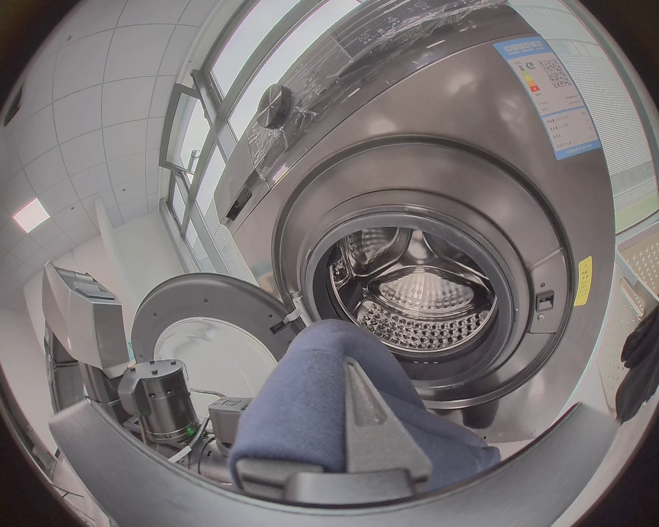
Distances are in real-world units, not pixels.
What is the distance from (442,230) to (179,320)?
0.448 metres

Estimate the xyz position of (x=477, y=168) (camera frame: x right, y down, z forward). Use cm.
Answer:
(12.5, -8.0, 11.3)

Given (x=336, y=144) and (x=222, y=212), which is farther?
(x=222, y=212)

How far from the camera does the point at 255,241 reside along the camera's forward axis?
1.090 feet

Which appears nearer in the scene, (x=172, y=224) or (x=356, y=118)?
(x=356, y=118)

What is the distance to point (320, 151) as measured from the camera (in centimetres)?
18.0

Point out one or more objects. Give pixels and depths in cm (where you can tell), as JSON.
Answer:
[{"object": "garment", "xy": [310, 398]}, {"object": "steel drum", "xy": [419, 295], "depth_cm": 50.3}]

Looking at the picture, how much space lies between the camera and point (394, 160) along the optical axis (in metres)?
0.151

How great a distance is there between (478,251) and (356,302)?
0.433 meters

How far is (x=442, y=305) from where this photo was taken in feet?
1.517

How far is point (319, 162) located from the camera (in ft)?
0.619

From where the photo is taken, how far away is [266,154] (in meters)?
0.211

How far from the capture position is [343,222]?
214mm

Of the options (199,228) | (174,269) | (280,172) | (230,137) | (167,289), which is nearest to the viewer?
(280,172)

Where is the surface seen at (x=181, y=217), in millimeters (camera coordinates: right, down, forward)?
(-2894, -886, 2800)

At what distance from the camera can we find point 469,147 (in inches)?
4.22

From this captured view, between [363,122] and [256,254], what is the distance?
0.996ft

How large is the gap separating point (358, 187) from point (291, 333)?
0.287 m
